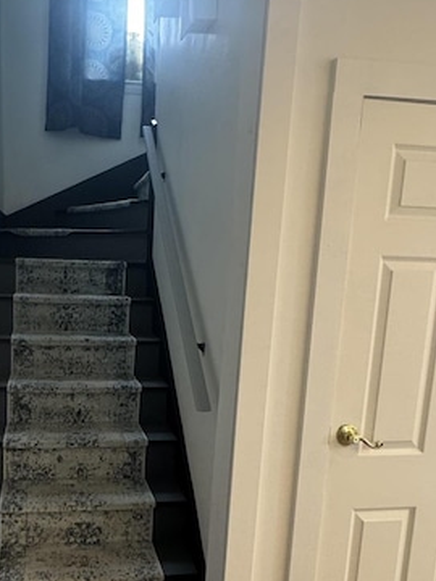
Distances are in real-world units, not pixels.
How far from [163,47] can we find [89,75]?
94 cm

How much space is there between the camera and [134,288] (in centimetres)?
343

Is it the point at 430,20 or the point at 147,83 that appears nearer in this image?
the point at 430,20

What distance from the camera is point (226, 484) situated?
1.83 meters

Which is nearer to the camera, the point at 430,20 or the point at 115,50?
the point at 430,20

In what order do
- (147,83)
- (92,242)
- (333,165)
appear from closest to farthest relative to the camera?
(333,165) → (92,242) → (147,83)

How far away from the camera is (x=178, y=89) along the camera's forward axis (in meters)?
3.12

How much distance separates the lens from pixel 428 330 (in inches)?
78.2

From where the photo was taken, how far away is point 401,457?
199 centimetres

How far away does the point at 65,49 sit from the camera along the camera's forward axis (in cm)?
421

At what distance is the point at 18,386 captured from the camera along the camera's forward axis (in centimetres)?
253

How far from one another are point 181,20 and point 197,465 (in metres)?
1.99

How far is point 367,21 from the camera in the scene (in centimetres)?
182

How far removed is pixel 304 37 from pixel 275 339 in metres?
0.81

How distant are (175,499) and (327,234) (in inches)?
48.8

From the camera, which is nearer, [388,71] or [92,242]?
[388,71]

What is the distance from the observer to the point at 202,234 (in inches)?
98.9

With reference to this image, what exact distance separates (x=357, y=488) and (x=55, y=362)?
1497mm

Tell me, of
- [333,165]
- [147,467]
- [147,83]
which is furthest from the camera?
[147,83]

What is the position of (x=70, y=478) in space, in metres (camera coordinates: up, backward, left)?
(-0.78, -2.40, 0.62)

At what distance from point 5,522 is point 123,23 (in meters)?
3.54

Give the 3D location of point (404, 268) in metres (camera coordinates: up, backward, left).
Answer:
(0.05, -1.93, -0.53)

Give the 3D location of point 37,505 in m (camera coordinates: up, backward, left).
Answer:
(-0.83, -2.19, 0.69)
